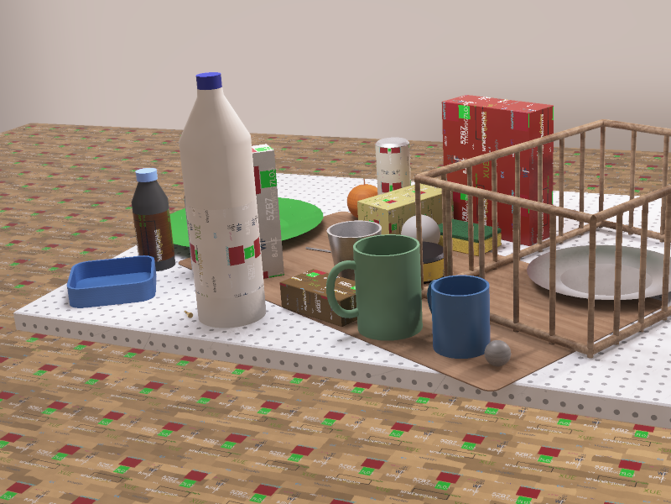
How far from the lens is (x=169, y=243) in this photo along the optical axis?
1.541m

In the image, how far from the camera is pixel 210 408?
3.151 m

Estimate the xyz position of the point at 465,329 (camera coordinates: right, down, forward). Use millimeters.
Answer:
(145, 87, 1185)

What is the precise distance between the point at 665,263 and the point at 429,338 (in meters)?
0.291

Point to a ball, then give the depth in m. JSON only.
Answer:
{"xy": [497, 353], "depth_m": 1.156}

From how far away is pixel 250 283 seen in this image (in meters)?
1.320

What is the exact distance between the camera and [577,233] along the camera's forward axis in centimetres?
156.2

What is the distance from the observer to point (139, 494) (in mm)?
2724

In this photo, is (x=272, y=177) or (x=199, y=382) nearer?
(x=272, y=177)

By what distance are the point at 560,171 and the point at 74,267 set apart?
2.316 ft

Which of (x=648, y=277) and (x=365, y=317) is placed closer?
(x=365, y=317)

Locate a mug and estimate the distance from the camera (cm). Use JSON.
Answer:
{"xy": [460, 316], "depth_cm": 118.0}

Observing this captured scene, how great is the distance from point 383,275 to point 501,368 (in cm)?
17.4

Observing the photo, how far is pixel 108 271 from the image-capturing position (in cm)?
152.5

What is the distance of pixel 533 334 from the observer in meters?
1.234

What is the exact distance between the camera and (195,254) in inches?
51.72

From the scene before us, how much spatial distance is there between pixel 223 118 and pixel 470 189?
1.005 ft

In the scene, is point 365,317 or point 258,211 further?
point 258,211

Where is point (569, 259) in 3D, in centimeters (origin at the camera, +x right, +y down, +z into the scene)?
(32.1, 1.1, 145.0)
